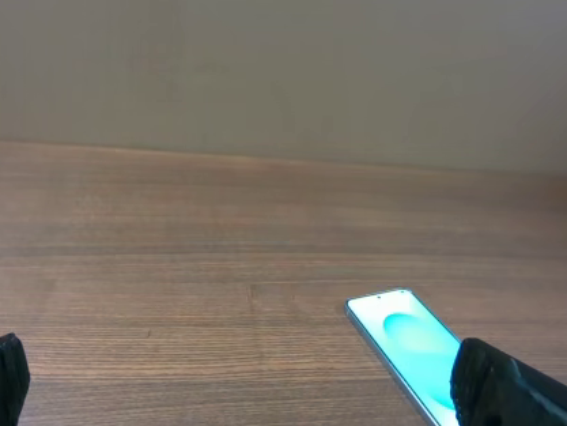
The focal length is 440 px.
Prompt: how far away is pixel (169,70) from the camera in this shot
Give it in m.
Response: 0.548 m.

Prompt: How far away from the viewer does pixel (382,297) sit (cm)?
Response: 39.4 cm.

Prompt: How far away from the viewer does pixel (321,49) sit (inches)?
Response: 22.7 in.

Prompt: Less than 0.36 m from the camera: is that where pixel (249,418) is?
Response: Yes.

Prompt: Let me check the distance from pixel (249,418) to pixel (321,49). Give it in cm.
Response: 45.8 cm.

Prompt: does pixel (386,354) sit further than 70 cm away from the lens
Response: No.

